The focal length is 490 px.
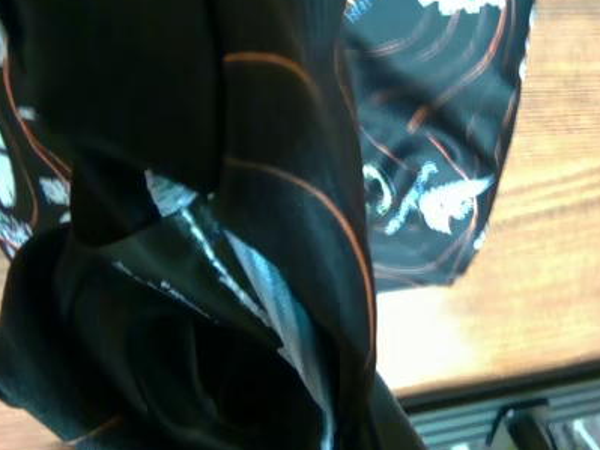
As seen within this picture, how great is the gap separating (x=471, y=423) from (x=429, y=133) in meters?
0.267

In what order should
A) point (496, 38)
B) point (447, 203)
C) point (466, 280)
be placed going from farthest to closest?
point (466, 280), point (447, 203), point (496, 38)

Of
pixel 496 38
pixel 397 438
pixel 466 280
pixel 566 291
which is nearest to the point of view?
pixel 397 438

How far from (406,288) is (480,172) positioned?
0.090 meters

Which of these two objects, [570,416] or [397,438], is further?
[570,416]

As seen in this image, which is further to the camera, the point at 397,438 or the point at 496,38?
the point at 496,38

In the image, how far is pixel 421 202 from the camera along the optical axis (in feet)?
0.855

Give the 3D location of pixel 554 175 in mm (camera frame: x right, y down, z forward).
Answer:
(147, -29, 270)

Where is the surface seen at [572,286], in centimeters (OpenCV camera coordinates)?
(19.6, 4.5, 33.6)

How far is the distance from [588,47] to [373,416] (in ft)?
0.763

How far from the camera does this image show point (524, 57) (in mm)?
223

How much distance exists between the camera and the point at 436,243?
281 mm

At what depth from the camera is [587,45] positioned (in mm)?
224

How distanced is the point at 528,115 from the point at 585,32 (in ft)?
0.151

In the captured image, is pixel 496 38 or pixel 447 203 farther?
pixel 447 203

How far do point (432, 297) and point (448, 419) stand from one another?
12.9cm

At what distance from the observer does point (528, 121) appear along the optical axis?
0.245m

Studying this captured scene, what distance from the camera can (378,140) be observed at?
236 millimetres

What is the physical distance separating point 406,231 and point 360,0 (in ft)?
0.412

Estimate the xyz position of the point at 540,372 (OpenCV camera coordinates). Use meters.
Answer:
(0.202, 0.124, 0.394)

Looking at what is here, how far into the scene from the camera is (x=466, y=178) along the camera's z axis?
25.6cm

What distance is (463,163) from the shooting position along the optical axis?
0.825 ft

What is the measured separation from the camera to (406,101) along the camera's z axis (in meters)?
0.228
